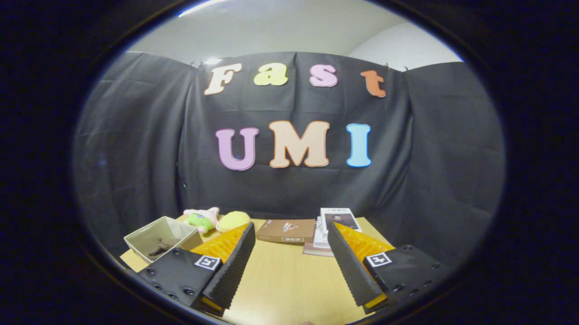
Tell me the distance from the viewpoint to the brown hardcover book located at 286,230.
A. 27 centimetres
B. 59 centimetres

B

What depth does the camera see the pink-and-green plush toy located at 202,219 at?
A. 97 centimetres
B. 57 centimetres
C. 164 centimetres
D. 34 centimetres

B

Is the round yellow plush located at 233,220 nearer than 110 centimetres to the camera or not?
A. Yes
B. No

A

Estimate how far from the lens the point at 260,195 is.
A. 177 centimetres
B. 91 centimetres

B

How far is the point at 398,121 from me, looking through this camera?
A. 33 centimetres
B. 68 centimetres
C. 142 centimetres
D. 16 centimetres

B

depth of the point at 301,99
A. 45 centimetres
B. 146 centimetres
C. 81 centimetres

C

